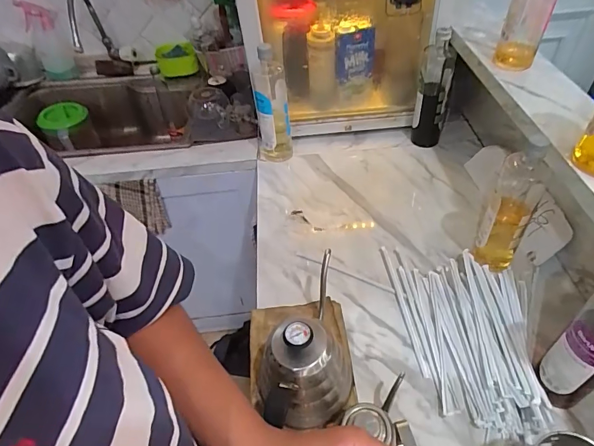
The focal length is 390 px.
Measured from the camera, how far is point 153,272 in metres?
0.38

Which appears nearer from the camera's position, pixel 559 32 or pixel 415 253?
pixel 415 253

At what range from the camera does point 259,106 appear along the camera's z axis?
2.908ft

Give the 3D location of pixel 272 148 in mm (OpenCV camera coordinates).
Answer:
(-56, -178, 958)

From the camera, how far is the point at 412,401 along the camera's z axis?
0.56 metres

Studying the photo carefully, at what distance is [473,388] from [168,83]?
1.17 metres

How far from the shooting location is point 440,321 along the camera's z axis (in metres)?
0.63

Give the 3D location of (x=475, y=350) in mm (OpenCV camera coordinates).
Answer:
(270, 192, 573)

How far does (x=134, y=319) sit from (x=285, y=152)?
0.68 metres

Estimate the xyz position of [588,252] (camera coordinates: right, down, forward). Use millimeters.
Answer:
(498, 51, 630)

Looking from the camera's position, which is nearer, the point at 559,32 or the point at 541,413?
the point at 541,413

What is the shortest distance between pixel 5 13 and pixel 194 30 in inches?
21.87

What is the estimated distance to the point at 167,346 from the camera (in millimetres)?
381

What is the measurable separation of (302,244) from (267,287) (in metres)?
0.12

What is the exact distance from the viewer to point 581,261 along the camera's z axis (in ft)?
2.11

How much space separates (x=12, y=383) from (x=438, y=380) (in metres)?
0.54

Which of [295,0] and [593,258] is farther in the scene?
[295,0]

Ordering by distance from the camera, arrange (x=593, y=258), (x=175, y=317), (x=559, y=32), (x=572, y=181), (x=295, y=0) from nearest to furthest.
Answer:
1. (x=175, y=317)
2. (x=572, y=181)
3. (x=593, y=258)
4. (x=295, y=0)
5. (x=559, y=32)

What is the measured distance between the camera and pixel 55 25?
127.8 cm

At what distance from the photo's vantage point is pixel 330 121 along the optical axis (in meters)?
0.99

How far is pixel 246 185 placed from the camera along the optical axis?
1014 millimetres

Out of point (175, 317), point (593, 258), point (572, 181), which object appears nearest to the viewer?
point (175, 317)

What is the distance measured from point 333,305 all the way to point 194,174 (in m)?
0.53
